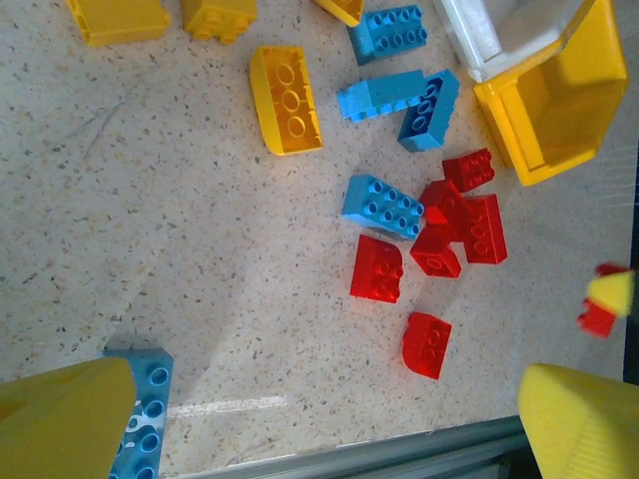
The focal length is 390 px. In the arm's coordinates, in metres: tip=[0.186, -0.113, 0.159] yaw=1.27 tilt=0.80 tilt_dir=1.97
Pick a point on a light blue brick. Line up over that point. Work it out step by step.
Light blue brick: pixel (382, 95)
Where the gripper would land: (157, 302)
Gap right in the picture ≈ 0.140 m
Gap up in the picture ≈ 0.136 m
Picture right, in the arm's axes = (cos(yaw), sin(yaw)) = (cos(1.27), sin(1.27)) = (0.296, 0.955)
Picture up, in the arm's axes = (-sin(yaw), cos(yaw)) = (-0.955, 0.296)
Move = gap right · picture right + gap up · picture up = 0.140 · (0.296, 0.955) + 0.136 · (-0.955, 0.296) = (-0.088, 0.174) m
Target = tip + move = (0.186, -0.113) + (-0.088, 0.174) = (0.098, 0.061) m
Length of the move = √((-0.088)² + 0.174²) = 0.195 m
Already lined up (within 0.02 m)? 0.195 ≥ 0.02, so no
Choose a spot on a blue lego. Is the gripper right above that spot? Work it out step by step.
Blue lego: pixel (389, 32)
Where the gripper would land: (157, 302)
Gap right in the picture ≈ 0.159 m
Gap up in the picture ≈ 0.192 m
Picture right, in the arm's axes = (cos(yaw), sin(yaw)) = (cos(1.27), sin(1.27)) = (0.296, 0.955)
Picture up, in the arm's axes = (-sin(yaw), cos(yaw)) = (-0.955, 0.296)
Move = gap right · picture right + gap up · picture up = 0.159 · (0.296, 0.955) + 0.192 · (-0.955, 0.296) = (-0.136, 0.209) m
Target = tip + move = (0.186, -0.113) + (-0.136, 0.209) = (0.050, 0.096) m
Length of the move = √((-0.136)² + 0.209²) = 0.249 m
Lined up (within 0.02 m)? 0.249 ≥ 0.02, so no
